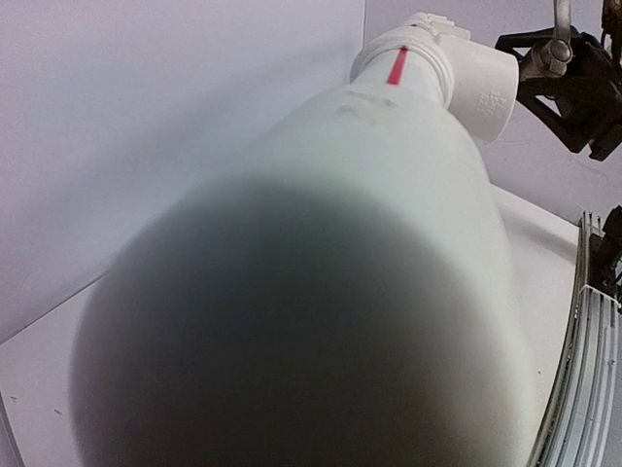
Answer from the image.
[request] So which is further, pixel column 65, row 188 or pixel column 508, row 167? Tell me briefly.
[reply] That's pixel column 508, row 167.
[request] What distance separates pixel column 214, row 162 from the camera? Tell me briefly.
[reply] The camera is 66.2 centimeters from pixel column 214, row 162.
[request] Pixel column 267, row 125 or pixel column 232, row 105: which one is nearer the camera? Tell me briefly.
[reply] The closer one is pixel column 232, row 105.
